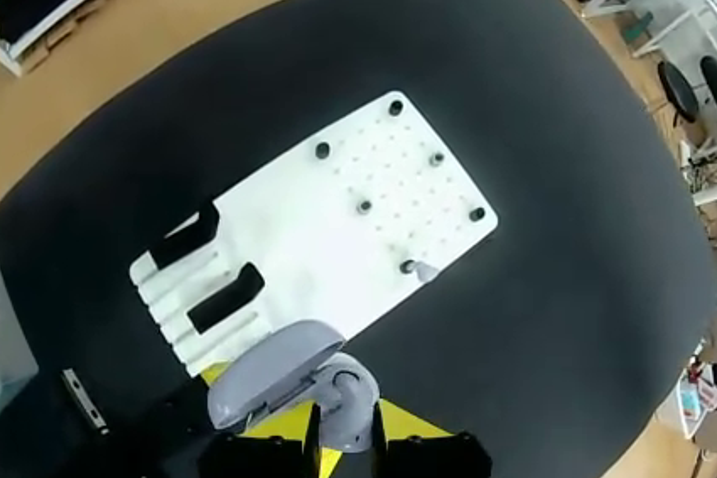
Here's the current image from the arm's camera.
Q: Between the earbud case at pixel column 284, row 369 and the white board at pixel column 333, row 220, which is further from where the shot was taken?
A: white board
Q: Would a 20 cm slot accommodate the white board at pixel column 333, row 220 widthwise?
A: Yes
